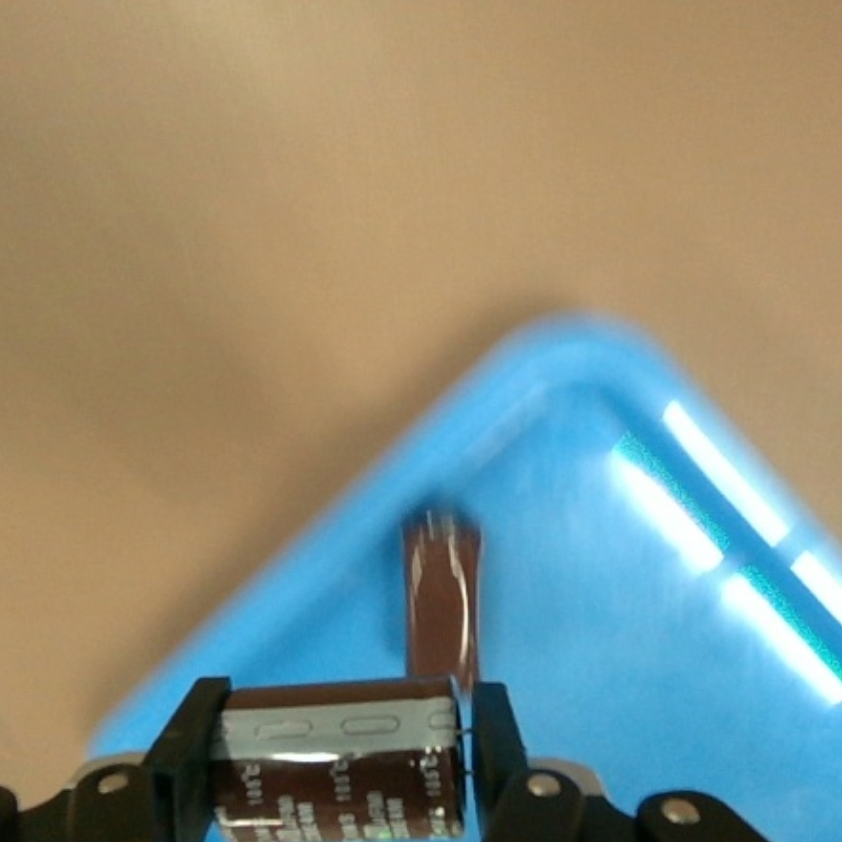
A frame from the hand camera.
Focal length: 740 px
Actual length of the capacitor near (327, 762), please.

I make the capacitor near (327, 762) about 4.7 cm.

I'm wondering whether the capacitor near (327, 762) is less wide than 6.7 cm.

yes

Please tell me the depth of the capacitor near (327, 762) as seen from the camera.

13.4 cm.

